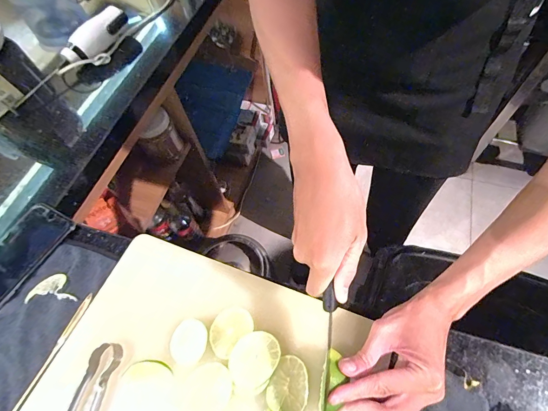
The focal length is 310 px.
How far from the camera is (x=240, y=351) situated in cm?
33.5

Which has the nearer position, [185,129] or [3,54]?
[3,54]

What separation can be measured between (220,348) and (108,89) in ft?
1.611

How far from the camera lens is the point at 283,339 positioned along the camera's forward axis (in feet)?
1.134

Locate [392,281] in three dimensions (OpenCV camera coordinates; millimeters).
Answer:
(211, 134, 534)

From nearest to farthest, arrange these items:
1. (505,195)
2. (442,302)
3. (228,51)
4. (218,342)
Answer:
(442,302) < (218,342) < (228,51) < (505,195)

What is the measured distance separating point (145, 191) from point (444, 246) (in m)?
1.074

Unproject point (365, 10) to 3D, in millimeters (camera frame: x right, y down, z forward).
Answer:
(115, -244, 379)

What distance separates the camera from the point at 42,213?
445 millimetres

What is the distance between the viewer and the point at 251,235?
1224mm

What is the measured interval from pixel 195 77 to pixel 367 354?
89.2 cm

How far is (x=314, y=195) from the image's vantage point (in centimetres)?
27.0

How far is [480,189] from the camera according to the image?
3.988 feet

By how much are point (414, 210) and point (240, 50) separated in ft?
2.492

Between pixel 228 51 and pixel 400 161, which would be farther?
pixel 228 51

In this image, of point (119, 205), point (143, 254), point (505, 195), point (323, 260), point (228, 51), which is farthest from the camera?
point (505, 195)

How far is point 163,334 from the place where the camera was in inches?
14.14

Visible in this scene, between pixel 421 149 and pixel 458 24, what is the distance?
220 millimetres

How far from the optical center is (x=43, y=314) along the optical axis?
378 millimetres

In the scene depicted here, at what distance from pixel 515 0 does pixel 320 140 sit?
32.4 cm

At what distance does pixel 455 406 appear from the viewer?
305 mm

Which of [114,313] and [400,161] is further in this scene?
[400,161]

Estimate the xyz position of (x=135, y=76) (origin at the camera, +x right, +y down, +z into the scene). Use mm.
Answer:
(-244, -230, 573)
